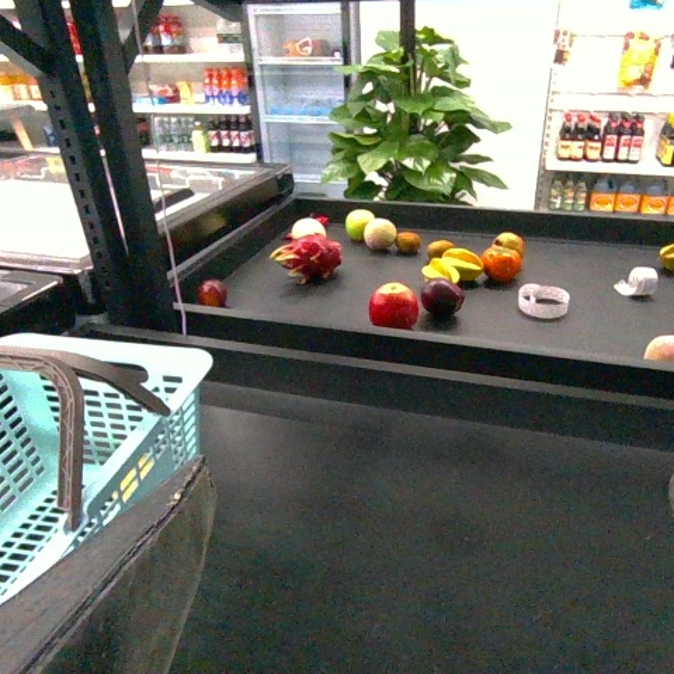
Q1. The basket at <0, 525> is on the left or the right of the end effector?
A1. left

